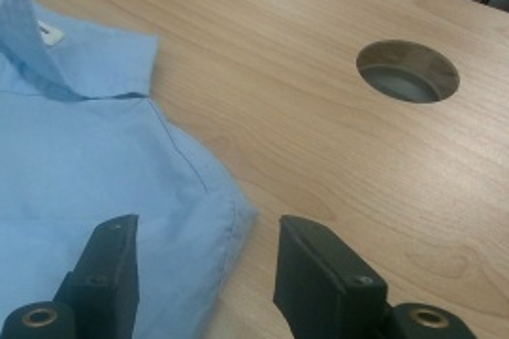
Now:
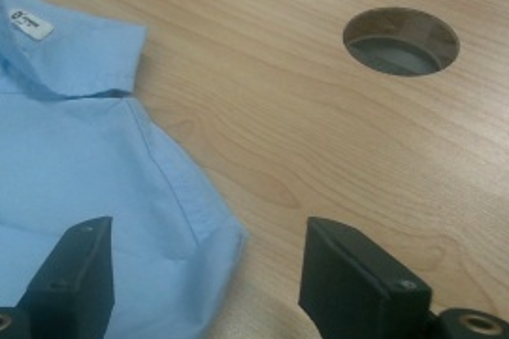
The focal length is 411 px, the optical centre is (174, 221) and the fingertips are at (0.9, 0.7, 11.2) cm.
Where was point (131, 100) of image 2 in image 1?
[152, 101]
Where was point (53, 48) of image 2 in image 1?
[69, 53]
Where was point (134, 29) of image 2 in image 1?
[148, 39]
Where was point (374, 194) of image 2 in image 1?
[400, 209]
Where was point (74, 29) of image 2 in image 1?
[87, 37]
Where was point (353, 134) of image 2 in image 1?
[375, 154]
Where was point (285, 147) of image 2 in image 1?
[316, 164]
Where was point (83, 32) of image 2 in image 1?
[98, 41]
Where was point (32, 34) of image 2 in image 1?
[45, 40]
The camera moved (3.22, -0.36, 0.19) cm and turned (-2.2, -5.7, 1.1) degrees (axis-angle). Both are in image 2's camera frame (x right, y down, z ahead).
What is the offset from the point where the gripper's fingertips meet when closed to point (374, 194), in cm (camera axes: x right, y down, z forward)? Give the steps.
In image 1: (400, 209)
Lens distortion: small
Corrected for the turn = (400, 209) rotated by (2.2, 5.7, -1.1) degrees = (457, 187)
Shift in x = 457 - 374 = 83 px
Pixels from centre = 457 - 174 = 283 px
Depth = (focal length * move right - pixels from centre * move ahead) / shift = (411 * 3.22 - 283 * 0.19) / 83 = (1323.42 - 53.77) / 83 = 1269.65 / 83 = 15.3 cm
Right of the camera = (x - centre x) * depth / focal length = (374 - 174) * 15.3 / 411 = 7.4 cm
Down from the camera = (y - centre y) * depth / focal length = (194 - 221) * 15.3 / 411 = -1.0 cm
From the fingertips = (right, down, depth) - fingertips = (7.4, -1.0, 15.3) - (0.9, 0.7, 11.2) = (6.5, -1.7, 4.1) cm
Is that point where the fingertips would close? no
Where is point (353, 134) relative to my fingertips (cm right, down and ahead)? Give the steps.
In image 1: (375, 154)
Lens distortion: small
Corrected for the turn = (375, 154) rotated by (2.2, 5.7, -1.1) degrees = (429, 129)
Shift in x = 429 - 353 = 76 px
Pixels from centre = 429 - 174 = 255 px
Depth = (focal length * move right - pixels from centre * move ahead) / shift = (411 * 3.22 - 255 * 0.19) / 76 = (1323.42 - 48.45) / 76 = 1274.97 / 76 = 16.8 cm
Right of the camera = (x - centre x) * depth / focal length = (353 - 174) * 16.8 / 411 = 7.3 cm
Down from the camera = (y - centre y) * depth / focal length = (134 - 221) * 16.8 / 411 = -3.6 cm
From the fingertips = (right, down, depth) - fingertips = (7.3, -3.6, 16.8) - (0.9, 0.7, 11.2) = (6.4, -4.3, 5.6) cm
Is that point where the fingertips would close? no
